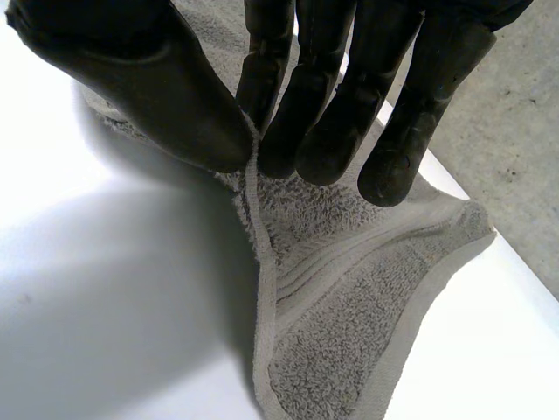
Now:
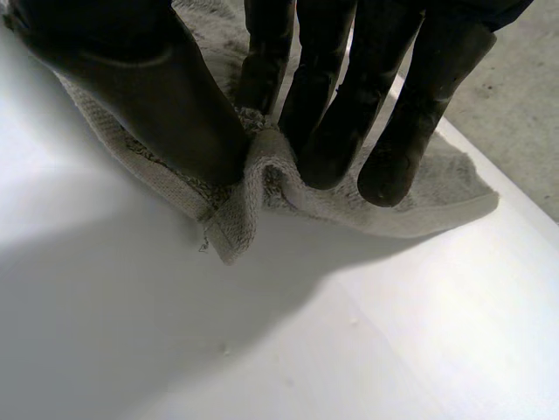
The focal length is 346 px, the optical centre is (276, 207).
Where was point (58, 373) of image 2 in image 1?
out of view
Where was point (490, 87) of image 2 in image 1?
[514, 172]
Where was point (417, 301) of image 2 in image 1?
[429, 404]
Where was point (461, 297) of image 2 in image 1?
[470, 401]
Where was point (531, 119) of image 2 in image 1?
[551, 209]
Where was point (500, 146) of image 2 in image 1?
[519, 230]
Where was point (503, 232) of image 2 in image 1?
[514, 327]
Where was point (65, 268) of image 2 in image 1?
[157, 364]
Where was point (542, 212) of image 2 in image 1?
[556, 301]
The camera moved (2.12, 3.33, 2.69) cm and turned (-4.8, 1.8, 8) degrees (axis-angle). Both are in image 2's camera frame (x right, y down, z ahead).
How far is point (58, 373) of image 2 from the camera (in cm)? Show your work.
In image 1: out of view, so can't triangulate
Depth: about 8.2 cm
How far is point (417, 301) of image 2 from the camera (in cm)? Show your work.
In image 1: (429, 404)
Lens distortion: small
Corrected for the turn = (429, 404) rotated by (4.8, -1.8, -8) degrees = (433, 344)
Parallax in y = 344 - 301 = 43 px
Pixels from centre = 344 - 207 = 137 px
Depth = (focal length * move down - pixels from centre * move ahead) / parallax = (346 * 3.33 - 137 * 2.69) / 43 = (1152.18 - 368.53) / 43 = 783.65 / 43 = 18.2 cm
